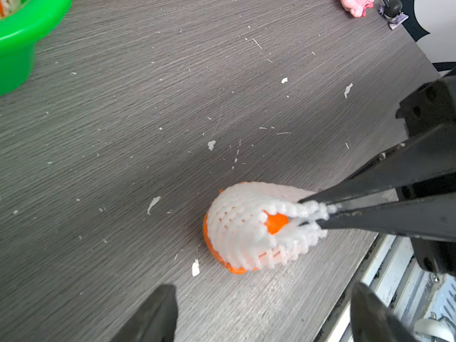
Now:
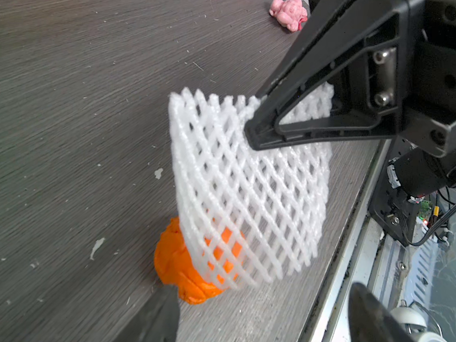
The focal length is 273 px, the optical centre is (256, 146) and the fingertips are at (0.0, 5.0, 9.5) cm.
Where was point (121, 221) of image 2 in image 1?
[175, 183]
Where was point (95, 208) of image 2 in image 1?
[154, 168]
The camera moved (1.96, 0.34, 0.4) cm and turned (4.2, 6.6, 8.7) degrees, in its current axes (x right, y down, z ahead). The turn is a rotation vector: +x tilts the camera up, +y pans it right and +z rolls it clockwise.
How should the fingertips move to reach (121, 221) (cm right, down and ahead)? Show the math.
In image 1: (175, 183)
Lens distortion: small
With the camera's turn undone = (175, 183) rotated by (-4.2, -6.6, -8.7) degrees = (147, 221)
Parallax in x = 147 − 121 = 26 px
Pixels from centre = 147 − 256 = -109 px
Depth = (focal length × move right − pixels from centre × move ahead) / parallax = (273 × 1.96 − (-109) × 0.4) / 26 = (535.08 − (-43.6)) / 26 = 578.68 / 26 = 22.3 cm
Right of the camera ≈ -11.1 cm
Down from the camera ≈ 5.7 cm
Offset = (right, down, depth) − fingertips = (-11.1, 5.7, 22.3) − (0.0, 5.0, 9.5) = (-11.1, 0.7, 12.8) cm
Between the fingers? no
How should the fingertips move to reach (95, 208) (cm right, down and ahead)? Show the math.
In image 1: (154, 168)
Lens distortion: small
With the camera's turn undone = (154, 168) rotated by (-4.2, -6.6, -8.7) degrees = (122, 209)
Parallax in x = 122 − 95 = 27 px
Pixels from centre = 122 − 256 = -134 px
Depth = (focal length × move right − pixels from centre × move ahead) / parallax = (273 × 1.96 − (-134) × 0.4) / 27 = (535.08 − (-53.6)) / 27 = 588.68 / 27 = 21.8 cm
Right of the camera ≈ -12.9 cm
Down from the camera ≈ 4.6 cm
Offset = (right, down, depth) − fingertips = (-12.9, 4.6, 21.8) − (0.0, 5.0, 9.5) = (-12.9, -0.4, 12.3) cm
Between the fingers? no
